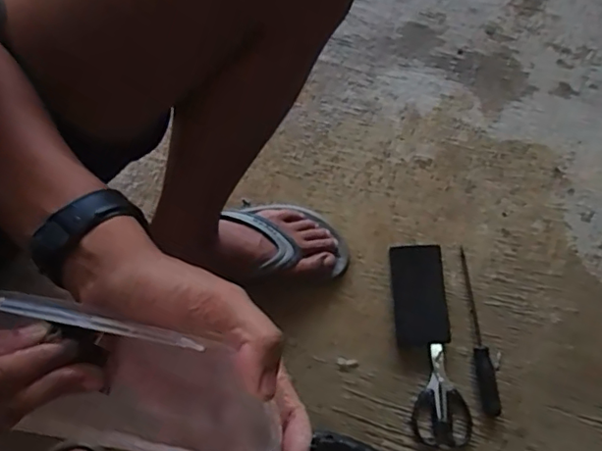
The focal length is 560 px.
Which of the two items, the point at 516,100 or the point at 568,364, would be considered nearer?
the point at 568,364

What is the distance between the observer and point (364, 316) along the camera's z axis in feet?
2.473

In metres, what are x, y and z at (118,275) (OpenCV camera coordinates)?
(-0.099, 0.027, 0.303)

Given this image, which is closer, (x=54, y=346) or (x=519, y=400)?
(x=54, y=346)

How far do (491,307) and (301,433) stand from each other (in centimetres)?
55.1

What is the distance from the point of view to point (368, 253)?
77.2 centimetres

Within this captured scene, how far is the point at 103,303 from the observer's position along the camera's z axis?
308 mm

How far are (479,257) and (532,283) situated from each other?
0.082m

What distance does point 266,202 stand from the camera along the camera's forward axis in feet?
2.583

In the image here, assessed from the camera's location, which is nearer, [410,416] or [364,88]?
[410,416]

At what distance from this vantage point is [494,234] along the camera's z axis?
0.786m

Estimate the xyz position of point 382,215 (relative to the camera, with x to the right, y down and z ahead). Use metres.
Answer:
(0.116, -0.015, 0.790)

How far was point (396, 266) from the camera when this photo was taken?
0.767 metres

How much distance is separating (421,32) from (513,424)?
57.7cm

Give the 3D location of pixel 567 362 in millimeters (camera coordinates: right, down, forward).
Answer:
(361, 186, 755)

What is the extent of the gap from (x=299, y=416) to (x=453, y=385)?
1.654 ft

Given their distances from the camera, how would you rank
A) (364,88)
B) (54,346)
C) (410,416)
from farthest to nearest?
1. (364,88)
2. (410,416)
3. (54,346)

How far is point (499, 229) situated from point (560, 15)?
0.365 meters

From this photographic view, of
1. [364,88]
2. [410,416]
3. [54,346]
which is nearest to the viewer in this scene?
[54,346]

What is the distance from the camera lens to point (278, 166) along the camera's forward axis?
2.611 ft

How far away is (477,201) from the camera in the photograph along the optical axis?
0.796 m

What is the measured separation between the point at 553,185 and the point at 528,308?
0.184 metres

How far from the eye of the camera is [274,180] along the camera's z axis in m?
0.794
